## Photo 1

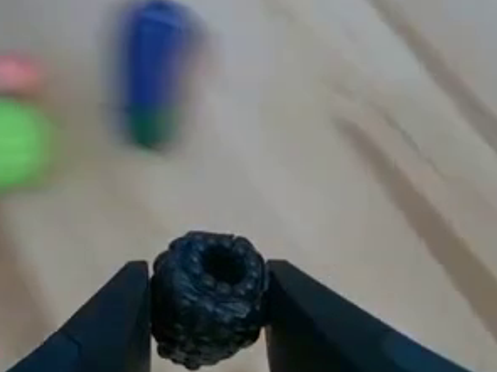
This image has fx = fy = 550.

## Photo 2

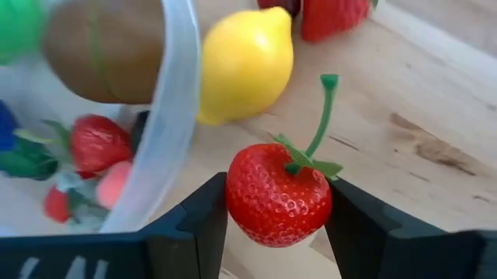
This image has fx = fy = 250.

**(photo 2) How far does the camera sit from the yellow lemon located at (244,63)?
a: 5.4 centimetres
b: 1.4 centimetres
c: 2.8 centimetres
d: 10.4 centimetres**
d

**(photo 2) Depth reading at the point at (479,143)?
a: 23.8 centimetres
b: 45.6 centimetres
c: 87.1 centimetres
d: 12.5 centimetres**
d

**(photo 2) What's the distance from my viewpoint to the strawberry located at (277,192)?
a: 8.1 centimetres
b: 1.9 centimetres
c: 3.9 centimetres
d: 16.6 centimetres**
a

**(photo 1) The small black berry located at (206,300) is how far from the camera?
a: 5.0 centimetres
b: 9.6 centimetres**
b

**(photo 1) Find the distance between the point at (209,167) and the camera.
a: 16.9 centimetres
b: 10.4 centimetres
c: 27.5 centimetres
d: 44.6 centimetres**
c

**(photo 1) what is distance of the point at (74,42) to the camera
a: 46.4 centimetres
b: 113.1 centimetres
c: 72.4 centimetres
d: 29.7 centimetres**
d

